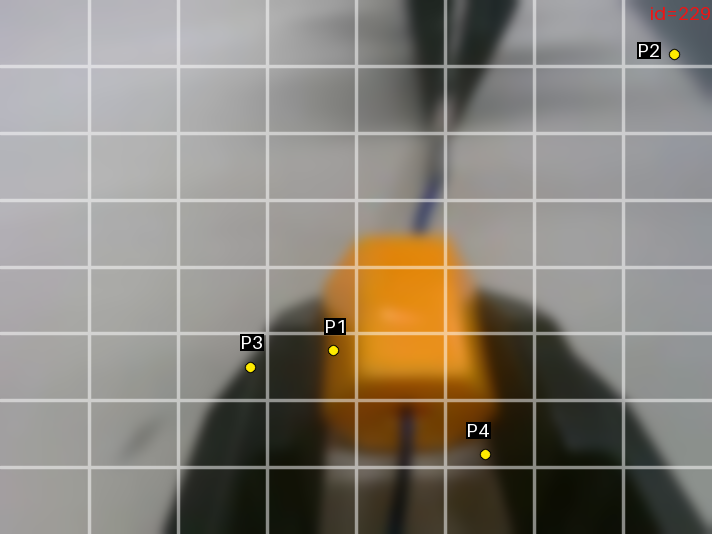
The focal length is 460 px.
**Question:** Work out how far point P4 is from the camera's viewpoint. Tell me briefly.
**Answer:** Around 9.1 centimeters.

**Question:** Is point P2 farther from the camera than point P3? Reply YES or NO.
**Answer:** YES

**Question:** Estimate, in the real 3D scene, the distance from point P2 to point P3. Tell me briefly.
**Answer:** Just about 18.7 centimeters.

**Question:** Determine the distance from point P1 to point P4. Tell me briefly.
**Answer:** Somewhere around 3.9 centimeters.

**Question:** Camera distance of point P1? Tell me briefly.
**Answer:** Looks like 8.2 centimeters.

